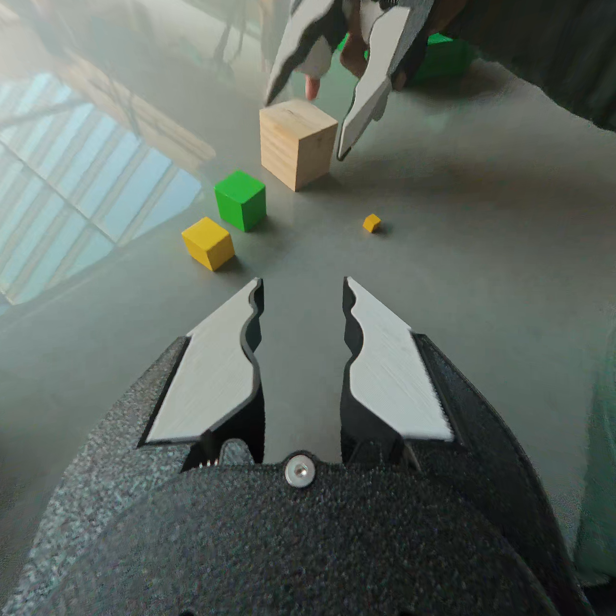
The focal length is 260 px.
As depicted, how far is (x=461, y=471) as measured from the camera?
0.184 ft

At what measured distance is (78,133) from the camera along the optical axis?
259 millimetres

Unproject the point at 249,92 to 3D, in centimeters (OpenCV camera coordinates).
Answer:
(-7.5, -27.8, 33.3)

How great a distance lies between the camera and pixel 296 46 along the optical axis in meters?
0.222

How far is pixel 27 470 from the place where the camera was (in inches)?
5.26

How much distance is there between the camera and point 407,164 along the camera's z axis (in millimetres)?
300

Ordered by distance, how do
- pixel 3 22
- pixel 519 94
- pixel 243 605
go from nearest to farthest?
pixel 243 605 < pixel 3 22 < pixel 519 94

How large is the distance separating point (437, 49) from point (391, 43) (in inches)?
10.51

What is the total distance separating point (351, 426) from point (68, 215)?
273mm

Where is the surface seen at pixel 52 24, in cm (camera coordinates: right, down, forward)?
(-35.0, -38.8, 35.5)

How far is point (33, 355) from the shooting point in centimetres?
16.0

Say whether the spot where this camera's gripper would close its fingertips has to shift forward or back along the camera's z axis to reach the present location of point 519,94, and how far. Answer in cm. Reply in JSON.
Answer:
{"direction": "forward", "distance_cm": 27.6}

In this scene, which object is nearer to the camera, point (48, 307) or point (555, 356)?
point (48, 307)

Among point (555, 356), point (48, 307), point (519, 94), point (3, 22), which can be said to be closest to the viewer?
point (48, 307)

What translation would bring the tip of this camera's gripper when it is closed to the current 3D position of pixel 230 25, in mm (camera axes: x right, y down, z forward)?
(-126, -447, 269)

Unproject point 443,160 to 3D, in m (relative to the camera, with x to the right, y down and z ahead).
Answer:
(0.164, -0.178, 0.313)

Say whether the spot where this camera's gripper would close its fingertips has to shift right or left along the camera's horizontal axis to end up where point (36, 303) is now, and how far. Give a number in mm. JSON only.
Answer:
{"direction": "left", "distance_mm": 184}

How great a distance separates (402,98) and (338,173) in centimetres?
21.4

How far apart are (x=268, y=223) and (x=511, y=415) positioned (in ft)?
0.777

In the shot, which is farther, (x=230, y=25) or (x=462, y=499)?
(x=230, y=25)

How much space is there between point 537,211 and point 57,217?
46.5 cm

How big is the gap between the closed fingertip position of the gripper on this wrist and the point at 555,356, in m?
0.206

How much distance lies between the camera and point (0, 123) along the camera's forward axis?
25.2cm

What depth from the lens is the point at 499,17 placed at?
22.3cm

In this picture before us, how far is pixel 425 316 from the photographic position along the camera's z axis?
0.206m

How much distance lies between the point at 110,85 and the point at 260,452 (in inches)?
16.96

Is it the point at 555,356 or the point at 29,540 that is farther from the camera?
the point at 555,356
